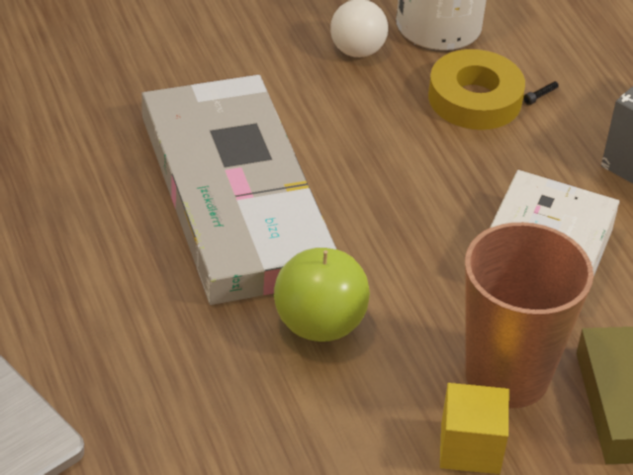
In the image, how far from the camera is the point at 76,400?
1110mm

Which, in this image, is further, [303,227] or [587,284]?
[303,227]

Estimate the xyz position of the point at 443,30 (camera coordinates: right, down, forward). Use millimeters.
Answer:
(95, -155, 1356)

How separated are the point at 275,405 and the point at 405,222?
0.19m

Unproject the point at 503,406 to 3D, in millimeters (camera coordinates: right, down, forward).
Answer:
(112, 101, 1078)

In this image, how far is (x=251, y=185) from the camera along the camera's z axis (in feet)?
4.01

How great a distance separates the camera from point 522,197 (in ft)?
4.00

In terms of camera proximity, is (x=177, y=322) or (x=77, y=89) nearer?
(x=177, y=322)

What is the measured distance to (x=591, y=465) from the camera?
1097 millimetres

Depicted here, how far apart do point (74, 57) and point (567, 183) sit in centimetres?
37.5

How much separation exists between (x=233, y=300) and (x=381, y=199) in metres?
0.14

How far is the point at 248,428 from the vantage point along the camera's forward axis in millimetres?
1101

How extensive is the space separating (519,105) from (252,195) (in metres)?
0.23

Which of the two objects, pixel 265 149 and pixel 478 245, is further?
pixel 265 149

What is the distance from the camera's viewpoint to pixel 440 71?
4.355 feet

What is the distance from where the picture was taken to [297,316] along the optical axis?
112.5cm

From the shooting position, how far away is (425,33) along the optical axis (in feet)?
4.46

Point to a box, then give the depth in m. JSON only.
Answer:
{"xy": [233, 183], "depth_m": 1.221}

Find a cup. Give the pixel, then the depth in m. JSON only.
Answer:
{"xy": [523, 282], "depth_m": 1.127}
